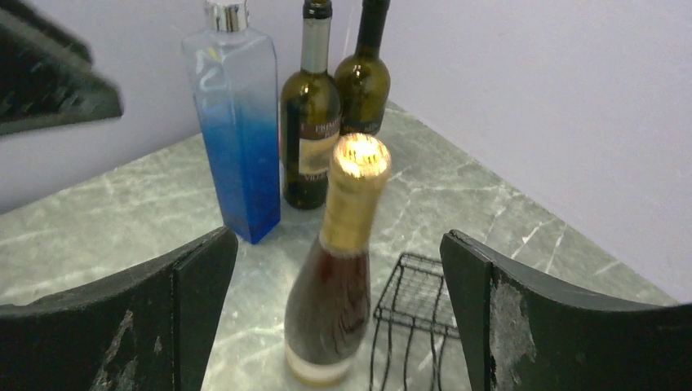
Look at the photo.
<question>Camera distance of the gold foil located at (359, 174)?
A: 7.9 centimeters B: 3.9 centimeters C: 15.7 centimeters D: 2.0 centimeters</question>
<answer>C</answer>
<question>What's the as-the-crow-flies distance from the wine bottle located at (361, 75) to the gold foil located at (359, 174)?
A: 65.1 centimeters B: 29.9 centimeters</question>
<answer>B</answer>
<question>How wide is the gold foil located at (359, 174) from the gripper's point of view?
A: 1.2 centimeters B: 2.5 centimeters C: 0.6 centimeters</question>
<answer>B</answer>
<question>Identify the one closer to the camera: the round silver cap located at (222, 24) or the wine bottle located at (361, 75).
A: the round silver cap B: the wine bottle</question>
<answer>A</answer>
